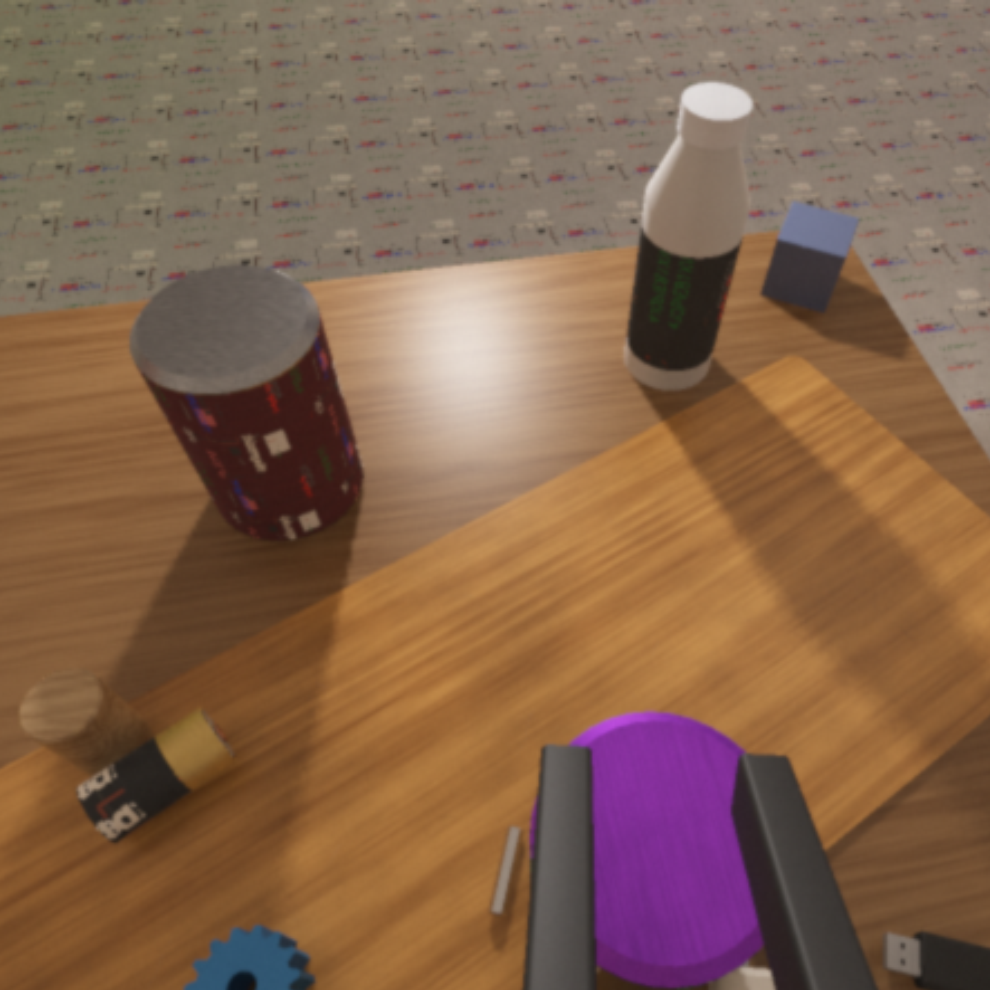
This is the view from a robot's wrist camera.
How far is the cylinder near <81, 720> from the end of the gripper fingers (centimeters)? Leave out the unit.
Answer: 23.1
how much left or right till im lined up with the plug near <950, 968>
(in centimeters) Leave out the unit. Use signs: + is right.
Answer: 11.8
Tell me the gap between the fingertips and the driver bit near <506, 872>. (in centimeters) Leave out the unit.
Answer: 17.0
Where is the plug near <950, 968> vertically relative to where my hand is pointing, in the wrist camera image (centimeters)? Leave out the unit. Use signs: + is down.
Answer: 14.8
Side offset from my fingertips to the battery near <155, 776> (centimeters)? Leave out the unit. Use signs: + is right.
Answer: -17.5
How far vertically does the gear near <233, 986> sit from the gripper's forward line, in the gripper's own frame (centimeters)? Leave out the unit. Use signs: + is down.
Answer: 13.9
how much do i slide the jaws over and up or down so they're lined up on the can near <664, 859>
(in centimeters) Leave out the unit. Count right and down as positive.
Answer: (0.5, 4.3)
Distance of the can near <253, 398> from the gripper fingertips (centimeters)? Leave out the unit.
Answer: 22.7
